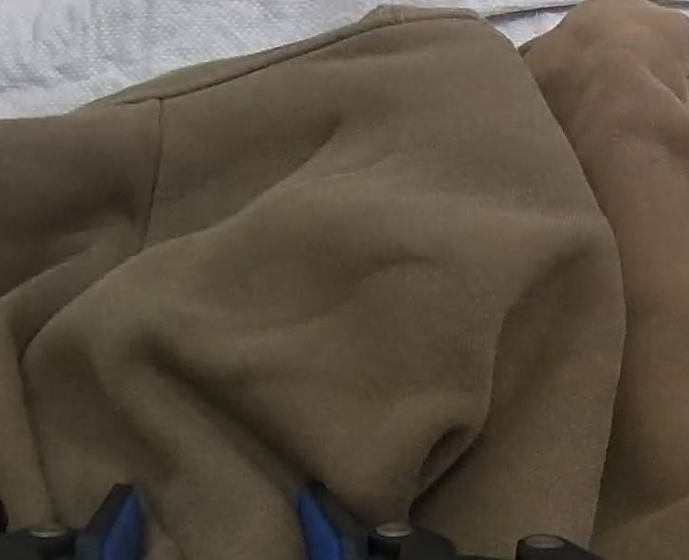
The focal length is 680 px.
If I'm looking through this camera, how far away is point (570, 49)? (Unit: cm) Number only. 24.5
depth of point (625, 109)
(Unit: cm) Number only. 21.6
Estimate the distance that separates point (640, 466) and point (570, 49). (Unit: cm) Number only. 16.1
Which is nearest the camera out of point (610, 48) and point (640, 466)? point (640, 466)
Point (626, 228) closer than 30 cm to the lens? Yep.
